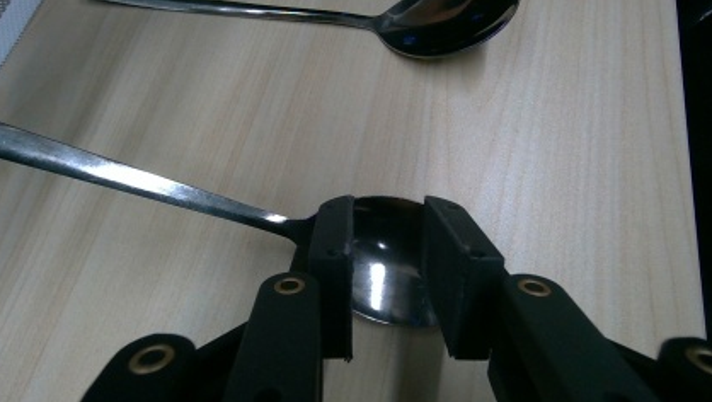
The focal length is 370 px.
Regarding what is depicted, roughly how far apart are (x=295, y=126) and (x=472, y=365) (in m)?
0.096

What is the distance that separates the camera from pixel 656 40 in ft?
0.440

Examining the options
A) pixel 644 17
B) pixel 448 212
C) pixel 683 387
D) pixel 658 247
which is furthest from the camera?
pixel 644 17

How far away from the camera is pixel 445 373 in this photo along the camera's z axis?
10.4cm

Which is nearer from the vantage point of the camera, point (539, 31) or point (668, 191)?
point (668, 191)

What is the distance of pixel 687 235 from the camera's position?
111mm

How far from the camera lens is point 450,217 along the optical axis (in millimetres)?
84

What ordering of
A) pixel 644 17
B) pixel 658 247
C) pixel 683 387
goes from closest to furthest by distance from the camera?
pixel 683 387 < pixel 658 247 < pixel 644 17

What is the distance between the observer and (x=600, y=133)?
0.124 m

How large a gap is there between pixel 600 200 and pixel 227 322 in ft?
0.404

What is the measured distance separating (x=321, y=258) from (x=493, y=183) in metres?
0.075

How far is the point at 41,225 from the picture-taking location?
129 millimetres

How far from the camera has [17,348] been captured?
0.116m

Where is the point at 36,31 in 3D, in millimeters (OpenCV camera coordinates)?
(-140, -74, 161)

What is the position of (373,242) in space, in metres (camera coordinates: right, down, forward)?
(0.005, 0.011, 0.096)

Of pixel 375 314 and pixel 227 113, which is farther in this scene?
pixel 227 113

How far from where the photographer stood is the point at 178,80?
0.146 m

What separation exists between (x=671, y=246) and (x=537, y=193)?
41 mm

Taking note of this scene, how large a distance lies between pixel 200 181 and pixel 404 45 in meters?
0.089

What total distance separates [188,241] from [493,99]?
0.116m

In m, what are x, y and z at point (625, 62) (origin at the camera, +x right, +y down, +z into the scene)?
(0.097, -0.050, 0.132)

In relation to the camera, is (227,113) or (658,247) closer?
(658,247)

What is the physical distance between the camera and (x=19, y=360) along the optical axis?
11.4 cm
